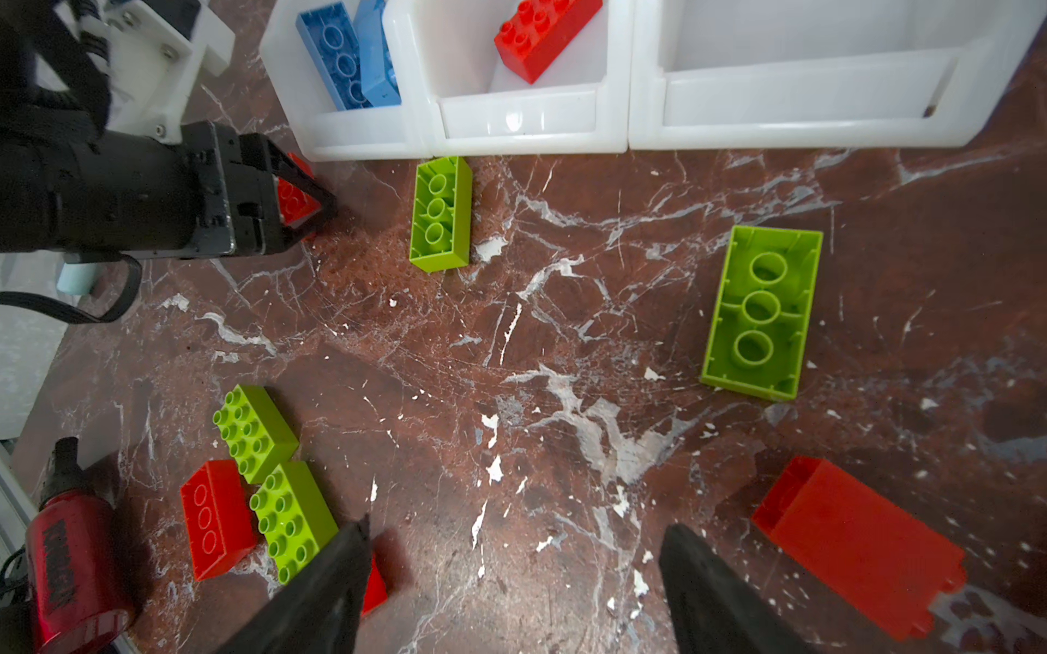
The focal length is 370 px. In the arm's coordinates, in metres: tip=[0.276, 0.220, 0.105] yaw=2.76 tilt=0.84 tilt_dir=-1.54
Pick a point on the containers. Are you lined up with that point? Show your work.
Containers: at (518, 142)
Where the gripper would land if lowered vertically: (587, 494)
Error right in the image ~ -0.019 m
Error up in the image ~ 0.171 m
Image right, in the arm's axes = (cos(yaw), sin(yaw)) = (cos(2.76), sin(2.76)) = (-0.928, 0.372)
Image up, in the arm's axes = (-sin(yaw), cos(yaw)) = (-0.372, -0.928)
Move = error right * image right + error up * image up = -0.019 * (-0.928, 0.372) + 0.171 * (-0.372, -0.928) = (-0.046, -0.166) m
Goal = tip + move = (0.276, 0.220) + (-0.046, -0.166) = (0.230, 0.054) m
Length of the move = sqrt((-0.046)**2 + (-0.166)**2) = 0.172 m
Lined up (within 0.02 m)? 0.172 >= 0.02, so no
